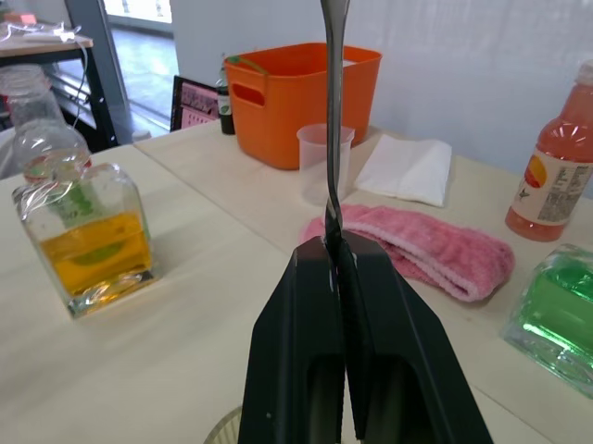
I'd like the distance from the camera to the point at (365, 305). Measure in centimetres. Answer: About 6.5 cm
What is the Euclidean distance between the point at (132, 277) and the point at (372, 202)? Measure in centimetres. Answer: About 31.3 cm
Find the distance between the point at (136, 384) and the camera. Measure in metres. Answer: About 0.281 m
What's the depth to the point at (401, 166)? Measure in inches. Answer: About 22.8 in
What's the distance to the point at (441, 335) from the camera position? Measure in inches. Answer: About 2.5 in
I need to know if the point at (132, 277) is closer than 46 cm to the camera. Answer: Yes
